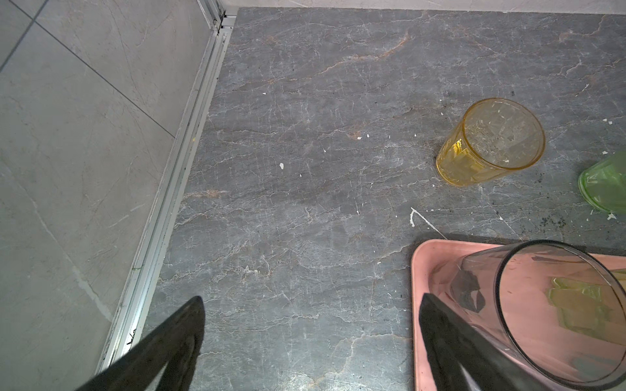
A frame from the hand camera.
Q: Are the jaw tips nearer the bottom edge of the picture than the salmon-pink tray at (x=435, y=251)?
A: yes
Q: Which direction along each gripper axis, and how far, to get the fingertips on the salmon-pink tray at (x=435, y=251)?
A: right 164 mm, down 113 mm, forward 158 mm
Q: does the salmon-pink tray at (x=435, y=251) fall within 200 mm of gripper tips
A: no
